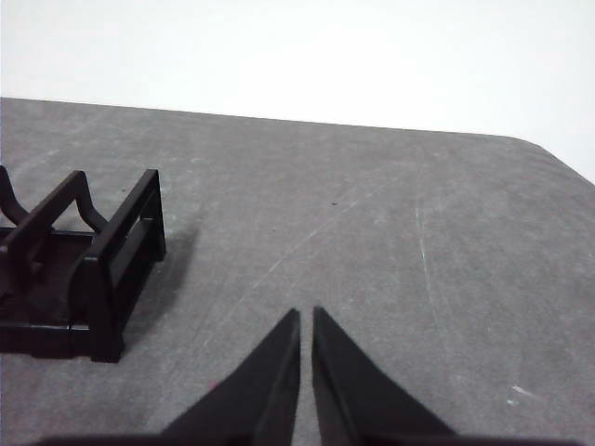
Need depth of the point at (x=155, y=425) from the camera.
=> Roughly 227 millimeters
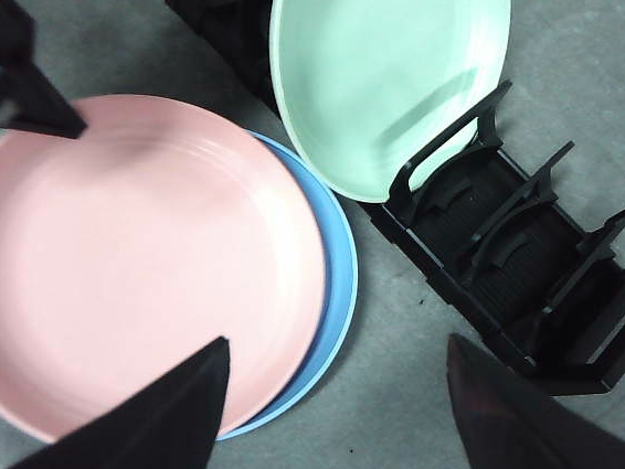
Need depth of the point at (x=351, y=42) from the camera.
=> Roughly 308 millimeters
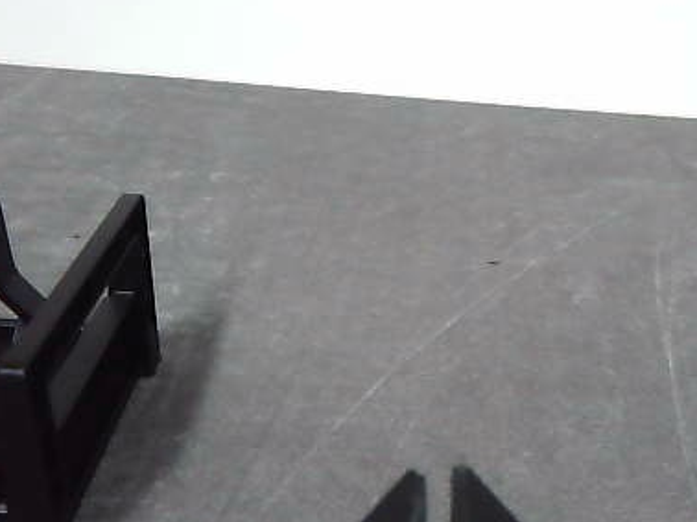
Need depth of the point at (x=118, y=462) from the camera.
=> Roughly 311 millimeters
